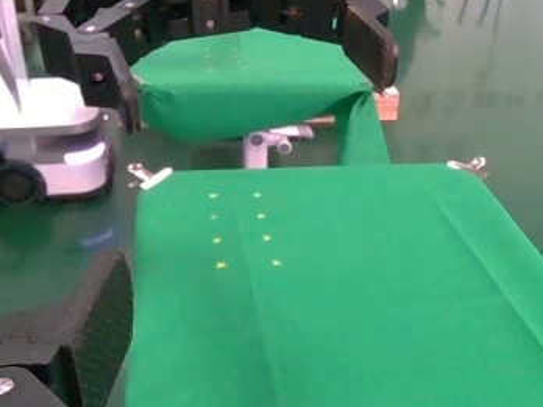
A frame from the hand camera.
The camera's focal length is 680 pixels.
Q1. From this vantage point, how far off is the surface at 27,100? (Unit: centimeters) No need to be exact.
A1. 188

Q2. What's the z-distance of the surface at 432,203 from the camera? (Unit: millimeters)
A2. 1006

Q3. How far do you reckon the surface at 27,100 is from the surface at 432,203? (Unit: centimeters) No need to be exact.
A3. 129

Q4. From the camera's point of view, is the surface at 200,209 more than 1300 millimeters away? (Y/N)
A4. N.

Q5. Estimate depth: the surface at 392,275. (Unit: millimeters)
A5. 865

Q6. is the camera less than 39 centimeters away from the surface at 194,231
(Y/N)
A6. N.

